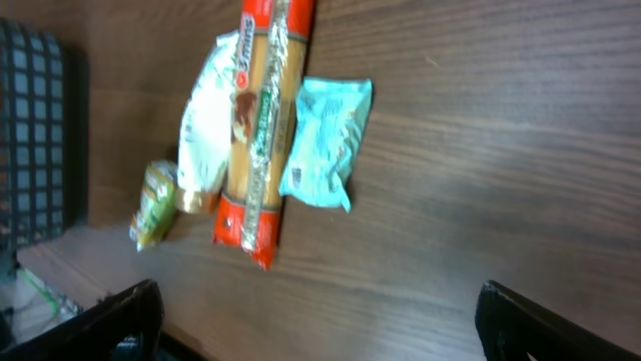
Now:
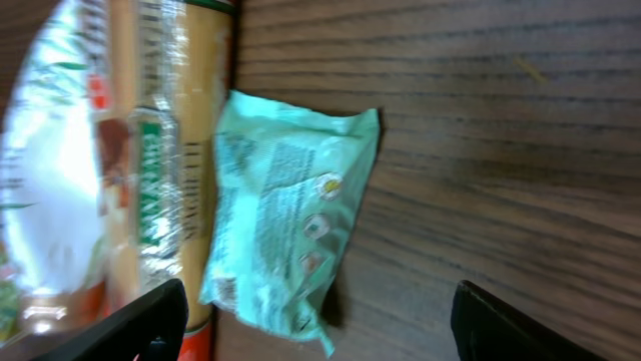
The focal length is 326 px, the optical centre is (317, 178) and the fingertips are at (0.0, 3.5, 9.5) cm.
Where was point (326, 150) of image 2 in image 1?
[347, 99]
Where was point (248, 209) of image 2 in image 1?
[312, 127]
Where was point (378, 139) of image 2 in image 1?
[371, 95]
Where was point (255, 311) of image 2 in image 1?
[312, 180]
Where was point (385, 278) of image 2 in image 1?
[377, 167]
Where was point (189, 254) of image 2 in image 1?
[276, 162]
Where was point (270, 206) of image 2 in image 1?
[322, 124]
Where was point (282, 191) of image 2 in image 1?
[328, 118]
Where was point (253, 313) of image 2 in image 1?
[310, 182]
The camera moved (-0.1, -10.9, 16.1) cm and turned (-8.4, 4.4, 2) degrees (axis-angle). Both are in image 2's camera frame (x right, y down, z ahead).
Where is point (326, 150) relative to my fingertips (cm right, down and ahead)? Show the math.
Match in image 1: (347, 99)
Lens distortion: small
With the camera's turn undone = (347, 99) rotated by (8.4, -4.4, -2) degrees = (319, 46)
Disparity in y = 46 − 150 = -104 px
Pixels from centre = 46 − 178 = -132 px
Depth = (focal length × move down − pixels from centre × move ahead) ÷ disparity = (326 × (-10.9) − (-132) × 16.1) ÷ (-104) = (-3553.4 − (-2125.2)) ÷ (-104) = -1428.2 ÷ (-104) = 13.7 cm
Right of the camera = (x − centre x) × depth ÷ focal length = (326 − 317) × 13.7 ÷ 326 = 0.4 cm
Down from the camera = (y − centre y) × depth ÷ focal length = (150 − 178) × 13.7 ÷ 326 = -1.2 cm
Offset = (right, down, depth) − fingertips = (0.4, -1.2, 13.7) − (0.0, 3.5, 9.5) = (0.4, -4.7, 4.2) cm
Between the fingers? no
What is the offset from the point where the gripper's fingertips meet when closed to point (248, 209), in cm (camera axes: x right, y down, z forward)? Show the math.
Match in image 1: (312, 127)
Lens distortion: small
With the camera's turn undone = (312, 127) rotated by (8.4, -4.4, -2) degrees = (284, 77)
Disparity in y = 77 − 209 = -132 px
Pixels from centre = 77 − 178 = -101 px
Depth = (focal length × move down − pixels from centre × move ahead) ÷ disparity = (326 × (-10.9) − (-101) × 16.1) ÷ (-132) = (-3553.4 − (-1626.1)) ÷ (-132) = -1927.3 ÷ (-132) = 14.6 cm
Right of the camera = (x − centre x) × depth ÷ focal length = (248 − 317) × 14.6 ÷ 326 = -3.1 cm
Down from the camera = (y − centre y) × depth ÷ focal length = (209 − 178) × 14.6 ÷ 326 = 1.4 cm
Offset = (right, down, depth) − fingertips = (-3.1, 1.4, 14.6) − (0.0, 3.5, 9.5) = (-3.1, -2.1, 5.1) cm
Between the fingers? no
